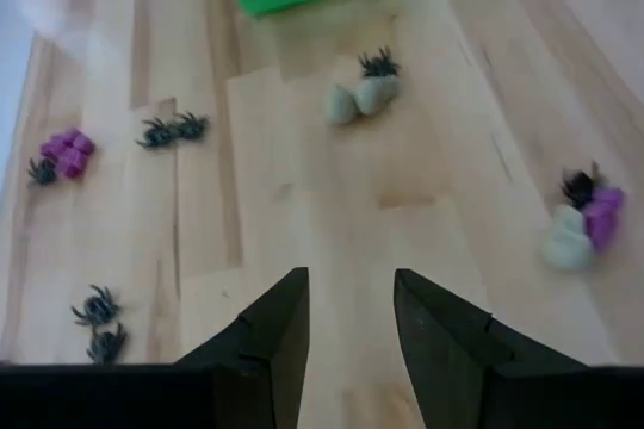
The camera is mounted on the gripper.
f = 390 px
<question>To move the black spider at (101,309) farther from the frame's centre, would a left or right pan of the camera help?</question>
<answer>right</answer>
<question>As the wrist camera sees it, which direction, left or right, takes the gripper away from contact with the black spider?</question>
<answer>right</answer>
